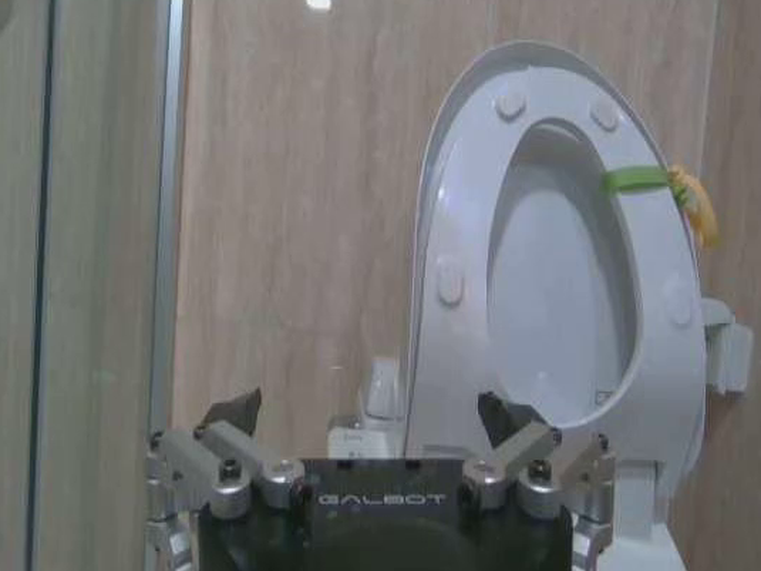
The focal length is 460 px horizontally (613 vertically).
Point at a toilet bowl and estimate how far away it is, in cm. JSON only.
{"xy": [558, 304], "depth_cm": 65.2}
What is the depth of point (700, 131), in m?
0.95
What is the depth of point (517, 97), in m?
0.61
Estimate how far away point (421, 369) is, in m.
0.56
